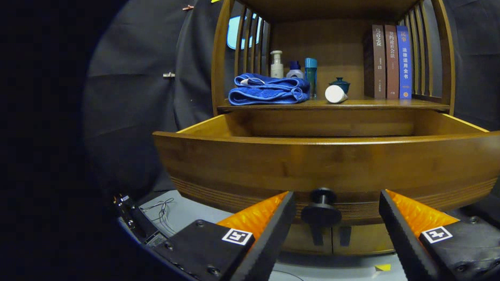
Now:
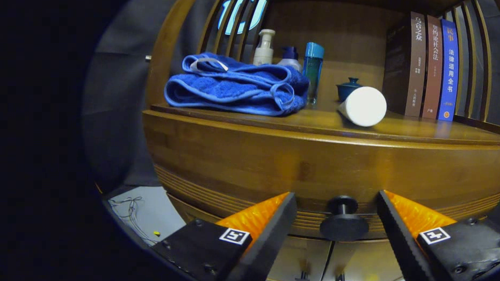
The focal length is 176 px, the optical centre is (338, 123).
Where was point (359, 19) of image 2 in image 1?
[340, 31]
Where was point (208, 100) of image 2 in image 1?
[258, 100]
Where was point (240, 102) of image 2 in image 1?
[276, 98]
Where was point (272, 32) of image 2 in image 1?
[280, 52]
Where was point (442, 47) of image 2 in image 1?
[397, 47]
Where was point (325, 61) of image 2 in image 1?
[319, 68]
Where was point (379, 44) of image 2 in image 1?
[357, 48]
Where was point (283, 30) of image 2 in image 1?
[286, 46]
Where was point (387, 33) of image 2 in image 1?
[362, 39]
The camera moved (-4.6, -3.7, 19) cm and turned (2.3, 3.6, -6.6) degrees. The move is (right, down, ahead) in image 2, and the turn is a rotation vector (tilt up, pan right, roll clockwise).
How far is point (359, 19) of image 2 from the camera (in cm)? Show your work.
Match in image 1: (340, 31)
Lens distortion: too large to triangulate
Depth by eye ≈ 43.3 cm
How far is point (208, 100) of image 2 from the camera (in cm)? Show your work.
Match in image 1: (258, 100)
Lens distortion: too large to triangulate
Depth by eye ≈ 15.3 cm
